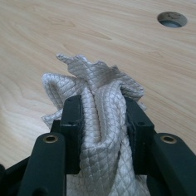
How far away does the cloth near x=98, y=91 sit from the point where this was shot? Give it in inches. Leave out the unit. 4.2
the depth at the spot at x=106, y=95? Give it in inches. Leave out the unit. 3.8
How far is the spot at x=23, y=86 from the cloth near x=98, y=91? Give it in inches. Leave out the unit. 6.3
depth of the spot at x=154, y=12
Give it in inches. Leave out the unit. 13.1
